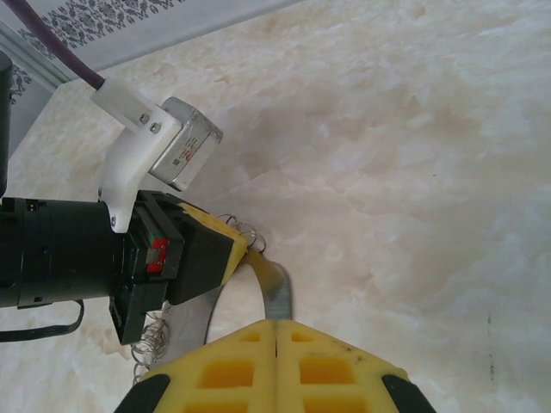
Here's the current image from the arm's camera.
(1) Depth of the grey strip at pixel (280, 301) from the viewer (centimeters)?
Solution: 24.1 cm.
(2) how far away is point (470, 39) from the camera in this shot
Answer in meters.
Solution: 0.273 m.
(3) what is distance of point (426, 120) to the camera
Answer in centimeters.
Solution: 25.6 cm.
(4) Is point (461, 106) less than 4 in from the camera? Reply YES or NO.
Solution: NO.
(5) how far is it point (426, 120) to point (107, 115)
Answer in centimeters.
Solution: 47.9 cm.
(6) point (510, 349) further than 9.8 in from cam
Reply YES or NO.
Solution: NO.
